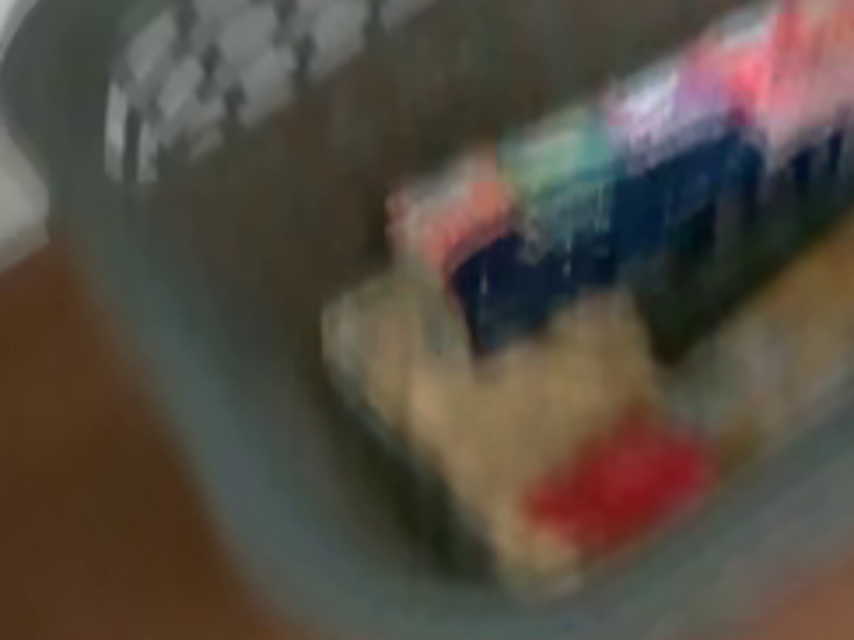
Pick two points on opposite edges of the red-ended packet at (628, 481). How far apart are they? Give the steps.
Physical size ≈ 6.4 cm
Opposite edges: (560, 533), (688, 436)
Apparent size = √((688 − 560)² + (533 − 436)²) = 161 px
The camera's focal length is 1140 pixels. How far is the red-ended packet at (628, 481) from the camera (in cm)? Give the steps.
Depth = focal length × physical size ÷ apparent size = 1140 × 6.4 ÷ 161 = 45.3 cm
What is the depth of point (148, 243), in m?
0.333
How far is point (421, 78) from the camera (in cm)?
50.9
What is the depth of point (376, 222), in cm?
56.3
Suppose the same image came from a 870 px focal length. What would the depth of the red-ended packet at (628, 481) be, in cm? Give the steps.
Depth = focal length × physical size ÷ apparent size = 870 × 6.4 ÷ 161 = 34.6 cm
